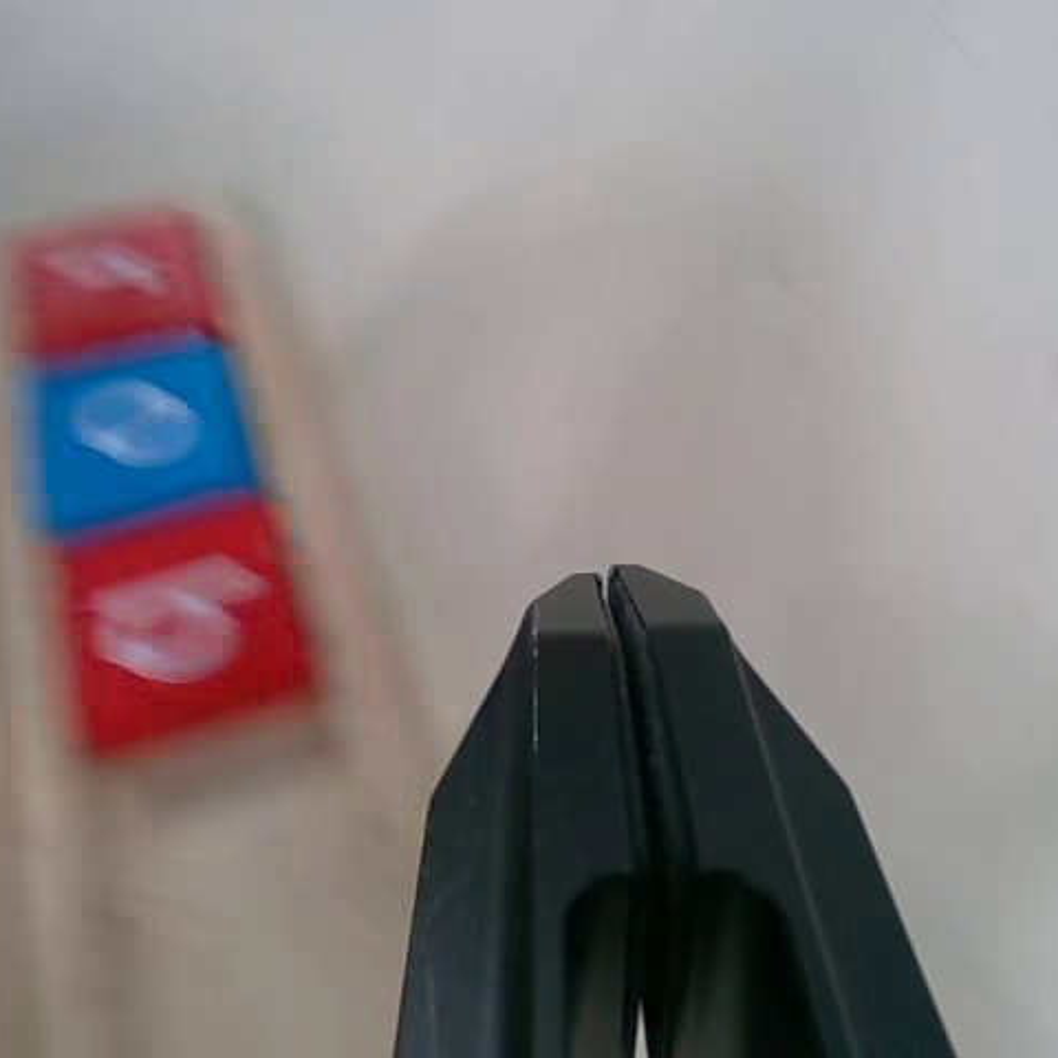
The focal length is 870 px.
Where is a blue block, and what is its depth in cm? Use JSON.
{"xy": [137, 435], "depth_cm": 14.0}
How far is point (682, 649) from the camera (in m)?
0.074
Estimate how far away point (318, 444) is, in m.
0.154
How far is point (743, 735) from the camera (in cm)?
6.7
